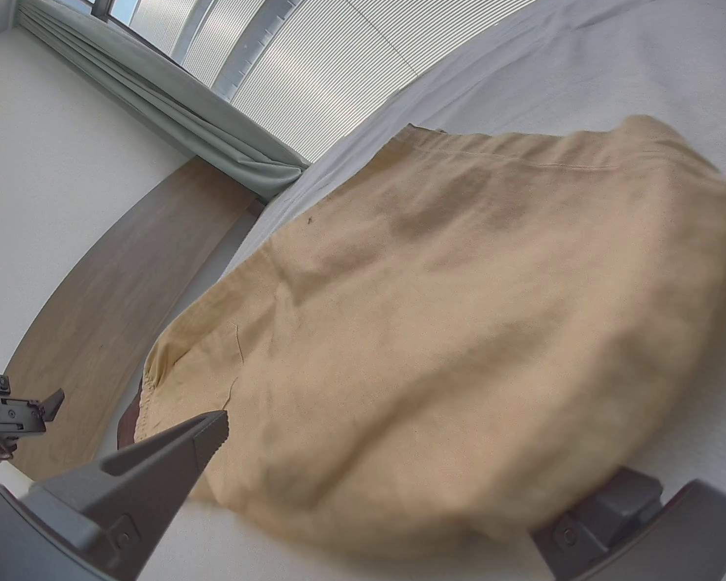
What is the direct line distance between the surface at column 256, row 450 and the surface at column 457, row 70, in cm? Just the number.
59
Guess how far the surface at column 481, row 184 is from the lens. Give it in cm. Just the number.
11
Which is further off, the surface at column 230, row 108 or the surface at column 489, row 92?
surface at column 230, row 108
distance camera the surface at column 290, row 61
Give it in cm. Just the number.
78
If you measured from the camera, how much farther would the surface at column 350, row 229 be than the surface at column 256, row 450, in cm? Just the number.
10
Give me the range from the camera to the surface at column 457, row 70. Give it in cm. Just the number.
36
